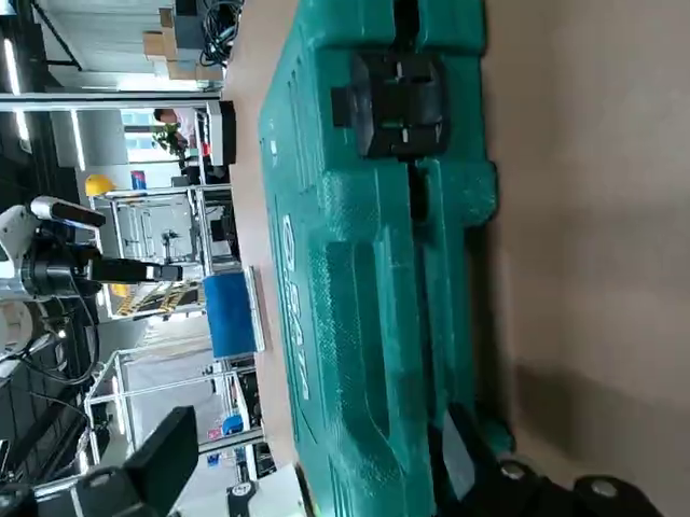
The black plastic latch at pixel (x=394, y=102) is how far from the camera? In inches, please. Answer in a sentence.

Relative to the camera, the black plastic latch at pixel (x=394, y=102) sits at a depth of 7.2 in.

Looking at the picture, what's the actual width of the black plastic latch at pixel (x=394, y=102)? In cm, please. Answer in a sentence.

Measured across, the black plastic latch at pixel (x=394, y=102) comes to 5.3 cm.

